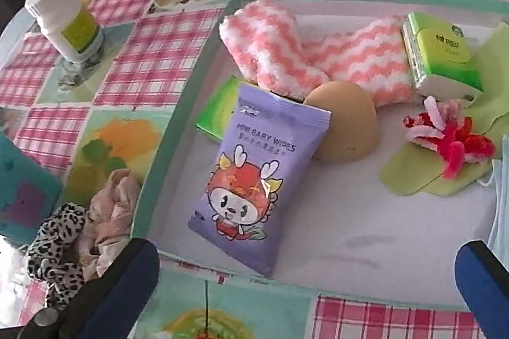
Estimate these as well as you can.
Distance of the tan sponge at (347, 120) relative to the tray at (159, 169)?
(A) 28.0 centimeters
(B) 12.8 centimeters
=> (B)
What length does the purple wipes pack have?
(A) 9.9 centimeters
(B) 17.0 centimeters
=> (A)
